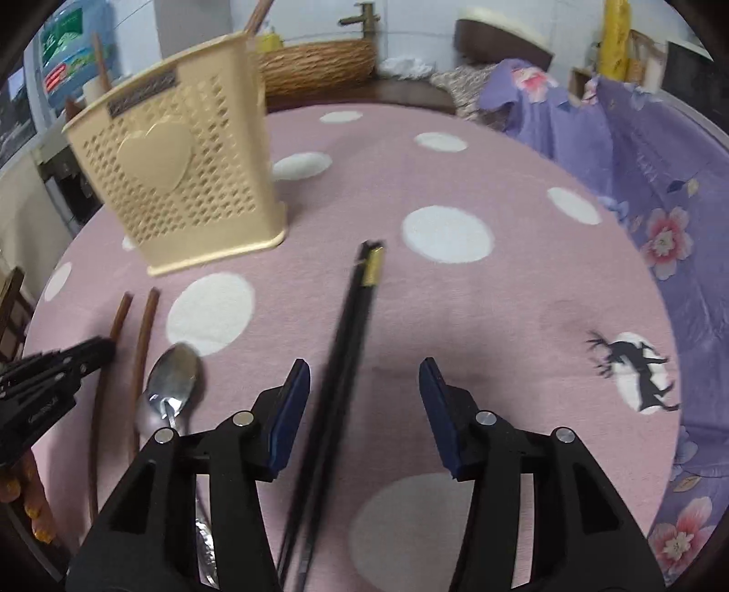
Give a pixel on the black chopsticks, and its distance along the optical axis in centimetres.
x=351, y=342, 15.4cm

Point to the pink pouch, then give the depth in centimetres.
This image doesn't seem to have a pink pouch in it.

what depth is the wicker basket at
Report lengths in centimetres.
Approx. 48.1cm.

I'd like the distance from the camera to pixel x=169, y=364. Report lengths in centimetres.
Approx. 13.7cm.

Based on this photo, what's the distance between pixel x=283, y=62 and pixel x=286, y=278, in centimetres?
Approx. 59.0cm.

